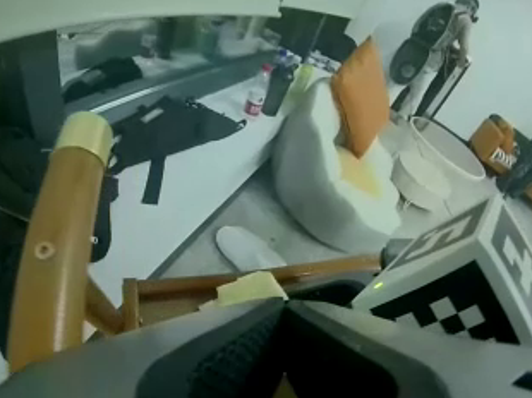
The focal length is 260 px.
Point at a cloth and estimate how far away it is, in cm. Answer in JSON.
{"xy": [254, 290], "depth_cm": 21.1}
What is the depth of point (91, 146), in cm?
11.4
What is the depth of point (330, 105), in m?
1.079
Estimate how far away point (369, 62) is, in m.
1.150
